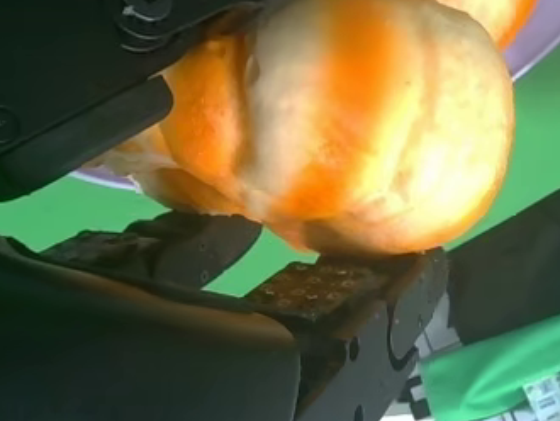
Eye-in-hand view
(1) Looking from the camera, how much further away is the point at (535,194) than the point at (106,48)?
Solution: roughly 13.6 in
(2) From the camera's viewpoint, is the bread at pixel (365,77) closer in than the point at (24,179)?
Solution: no
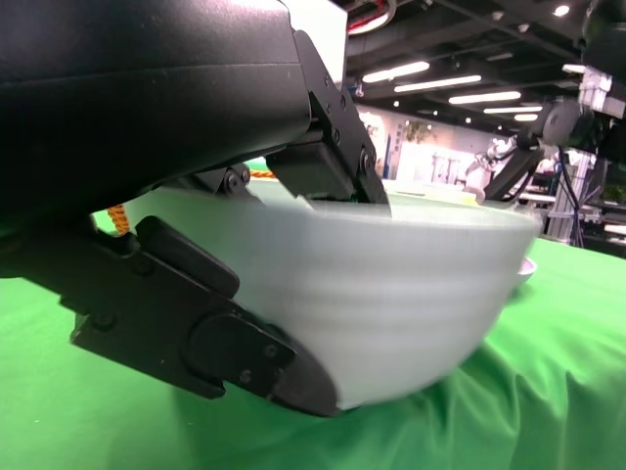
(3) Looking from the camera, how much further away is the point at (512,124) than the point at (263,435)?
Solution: roughly 224.7 in
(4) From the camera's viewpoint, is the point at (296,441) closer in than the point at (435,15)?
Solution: yes
